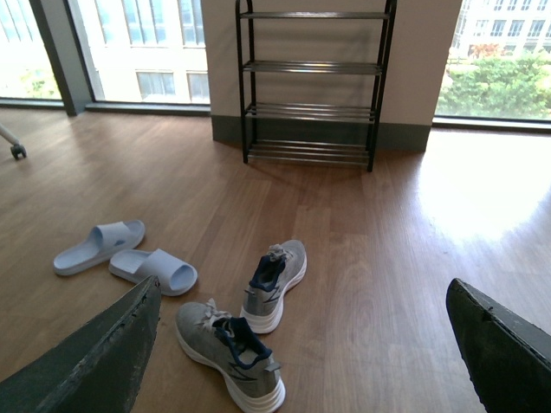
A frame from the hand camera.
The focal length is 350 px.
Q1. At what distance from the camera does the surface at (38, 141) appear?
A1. ~1.6 metres

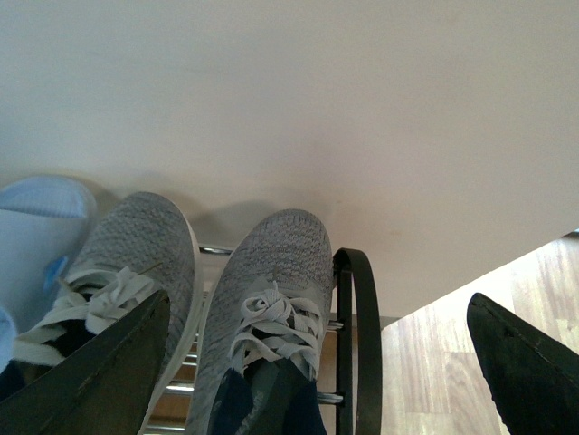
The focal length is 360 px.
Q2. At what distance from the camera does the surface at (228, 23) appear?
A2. ~0.2 metres

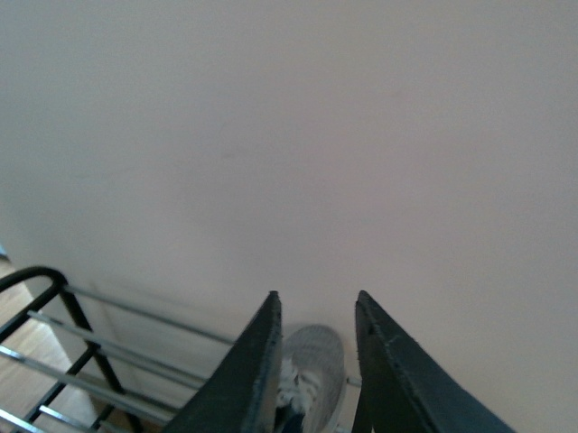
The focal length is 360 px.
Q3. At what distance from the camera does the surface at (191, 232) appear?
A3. ~0.5 metres

